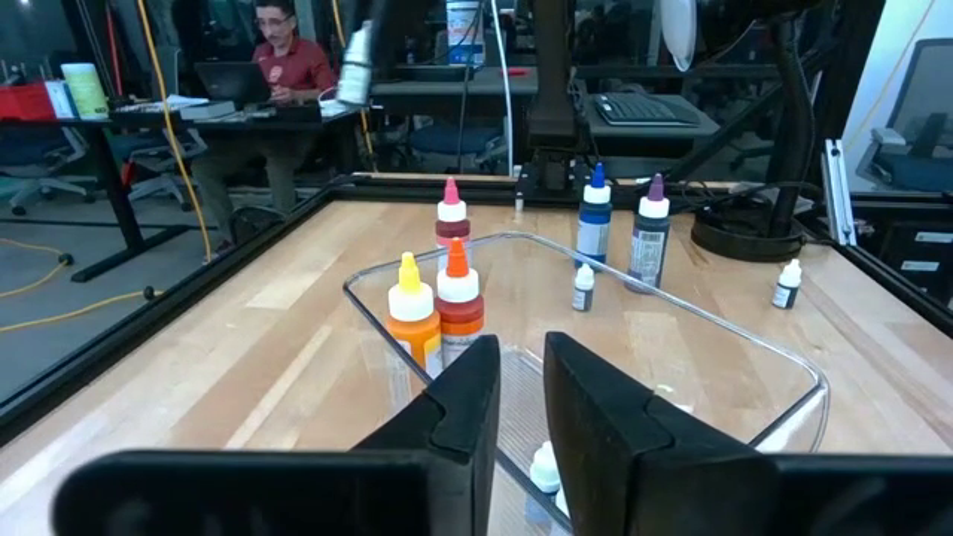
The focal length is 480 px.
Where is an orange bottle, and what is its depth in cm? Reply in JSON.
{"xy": [414, 317], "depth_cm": 30.0}
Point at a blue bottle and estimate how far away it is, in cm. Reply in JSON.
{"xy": [597, 194], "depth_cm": 49.6}
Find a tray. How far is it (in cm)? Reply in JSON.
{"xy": [733, 378], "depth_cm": 37.4}
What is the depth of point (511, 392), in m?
0.36
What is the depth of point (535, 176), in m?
0.76
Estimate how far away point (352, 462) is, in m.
0.04
